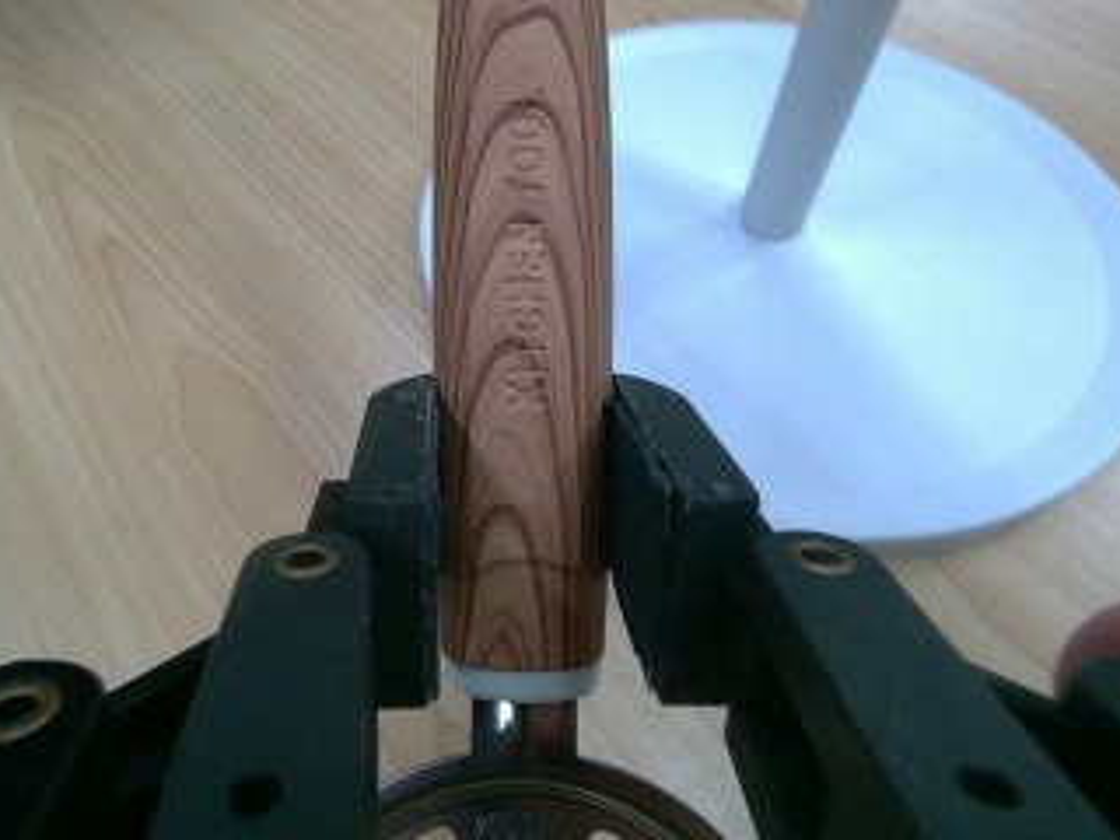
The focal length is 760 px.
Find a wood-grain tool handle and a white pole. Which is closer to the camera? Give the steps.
Wood-grain tool handle: pixel (523, 341), depth ≈ 9.3 cm
White pole: pixel (796, 159), depth ≈ 19.8 cm
Depths: 9.3 < 19.8
Answer: wood-grain tool handle
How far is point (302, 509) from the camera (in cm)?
18.9
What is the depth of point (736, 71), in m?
0.266
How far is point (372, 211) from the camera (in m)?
0.248
